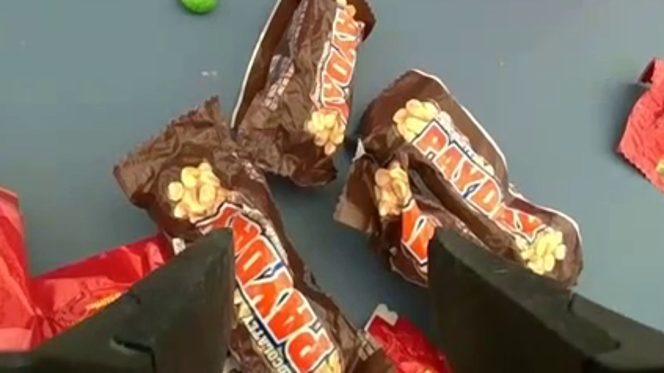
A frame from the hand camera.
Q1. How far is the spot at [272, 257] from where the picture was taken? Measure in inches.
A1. 5.3 inches

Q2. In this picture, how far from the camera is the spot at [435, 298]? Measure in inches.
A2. 4.1 inches

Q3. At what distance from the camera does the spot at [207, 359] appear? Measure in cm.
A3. 8.3 centimeters

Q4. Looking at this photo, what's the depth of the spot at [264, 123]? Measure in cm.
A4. 15.8 centimeters

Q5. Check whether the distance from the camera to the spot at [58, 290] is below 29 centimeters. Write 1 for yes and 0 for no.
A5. 1

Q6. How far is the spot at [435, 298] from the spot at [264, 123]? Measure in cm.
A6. 8.1 centimeters

